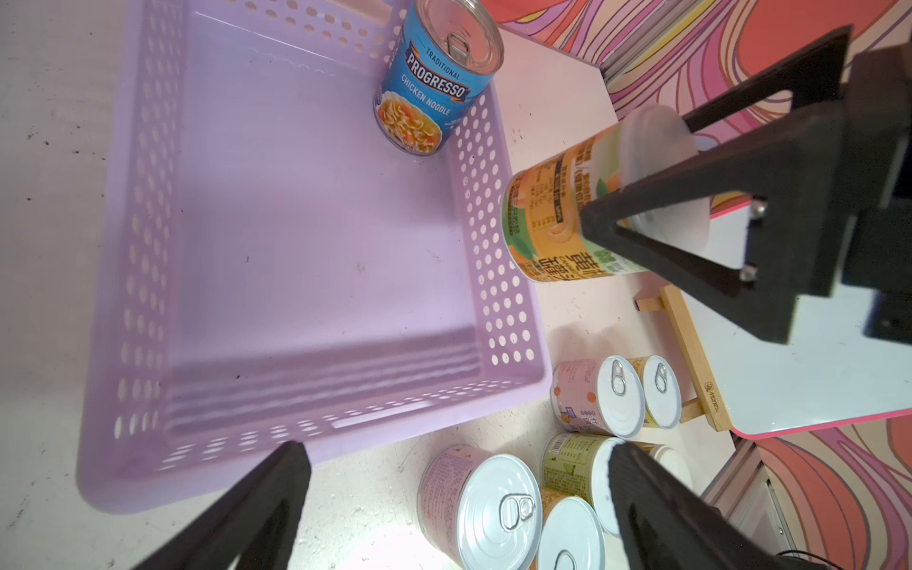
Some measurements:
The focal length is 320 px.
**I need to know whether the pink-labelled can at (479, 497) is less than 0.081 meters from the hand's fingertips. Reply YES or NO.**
NO

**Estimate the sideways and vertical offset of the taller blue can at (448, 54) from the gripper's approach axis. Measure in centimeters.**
left: 0.7 centimeters and up: 12.2 centimeters

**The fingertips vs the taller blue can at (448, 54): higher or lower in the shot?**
lower

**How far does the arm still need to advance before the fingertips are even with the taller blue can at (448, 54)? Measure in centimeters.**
~23.0 centimeters

